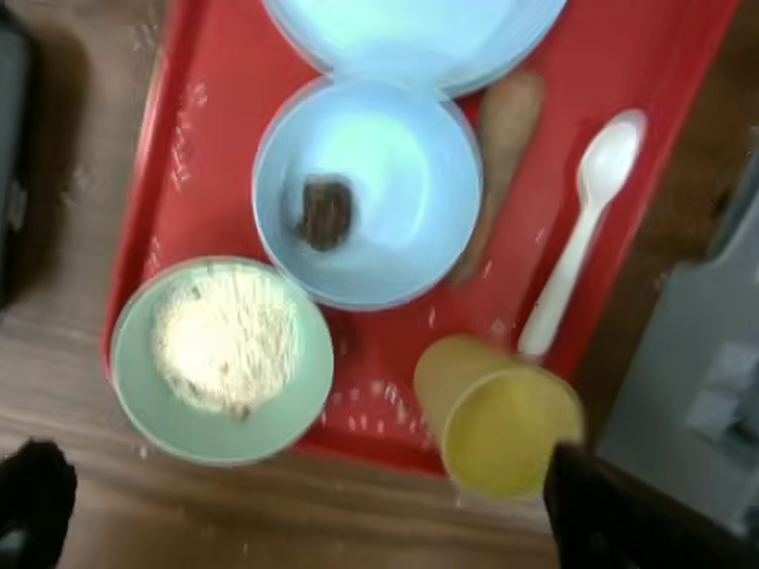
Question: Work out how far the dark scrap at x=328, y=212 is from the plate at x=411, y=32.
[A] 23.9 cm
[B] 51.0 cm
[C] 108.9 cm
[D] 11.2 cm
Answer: [D]

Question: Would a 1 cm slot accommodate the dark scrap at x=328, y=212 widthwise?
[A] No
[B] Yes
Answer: [A]

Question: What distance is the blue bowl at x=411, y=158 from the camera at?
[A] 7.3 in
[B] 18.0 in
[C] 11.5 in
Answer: [C]

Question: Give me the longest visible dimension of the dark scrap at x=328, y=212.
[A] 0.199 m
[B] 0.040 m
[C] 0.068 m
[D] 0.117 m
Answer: [B]

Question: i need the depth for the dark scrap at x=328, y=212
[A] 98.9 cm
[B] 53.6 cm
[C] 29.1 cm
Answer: [C]

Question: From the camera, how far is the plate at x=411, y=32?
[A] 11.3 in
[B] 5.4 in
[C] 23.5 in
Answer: [A]

